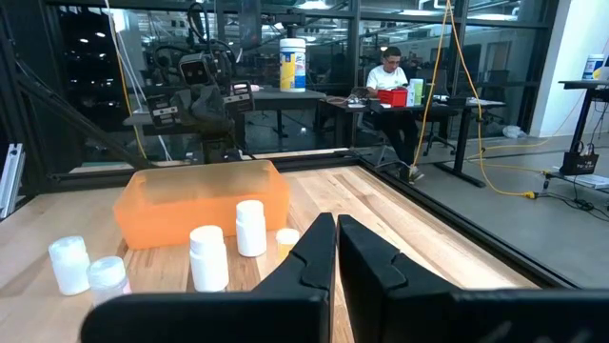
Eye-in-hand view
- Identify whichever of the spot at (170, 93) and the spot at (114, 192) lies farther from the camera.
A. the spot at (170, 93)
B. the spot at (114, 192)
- B
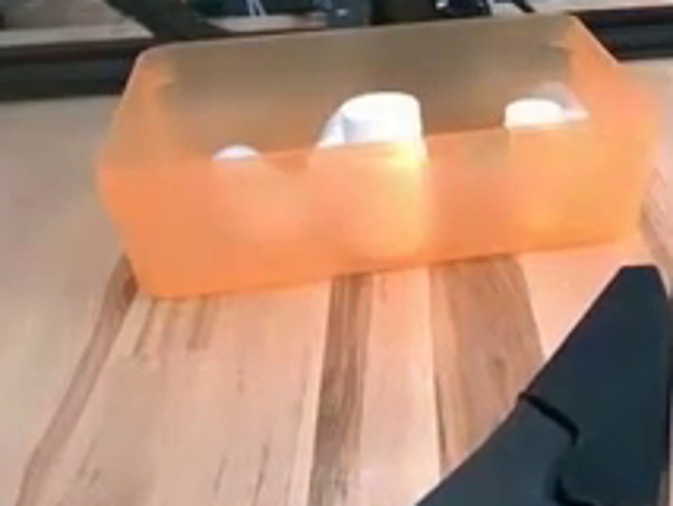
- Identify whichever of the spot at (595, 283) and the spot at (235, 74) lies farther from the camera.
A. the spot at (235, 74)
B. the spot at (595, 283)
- A
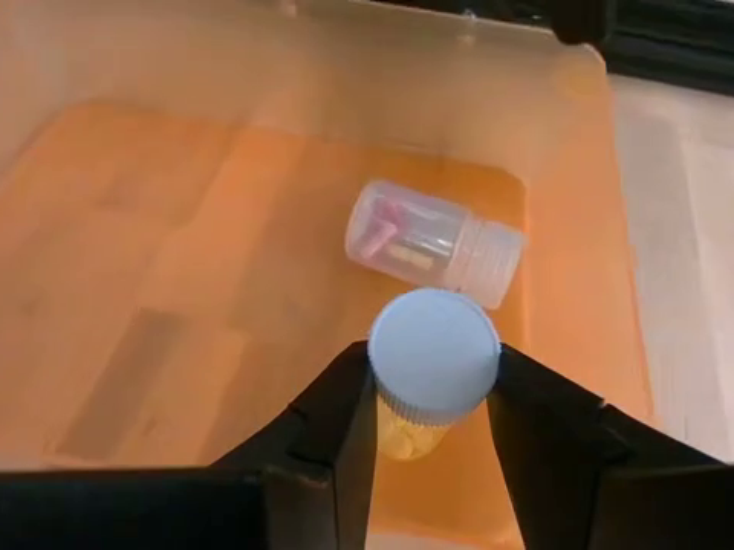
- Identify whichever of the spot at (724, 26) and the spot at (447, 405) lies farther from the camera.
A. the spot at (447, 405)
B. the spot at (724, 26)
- B
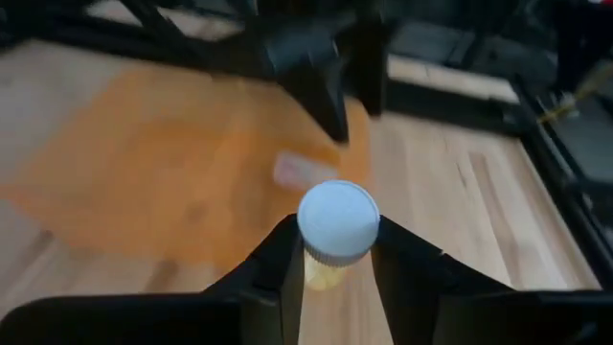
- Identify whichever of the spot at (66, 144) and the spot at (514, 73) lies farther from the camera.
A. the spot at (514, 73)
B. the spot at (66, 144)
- A
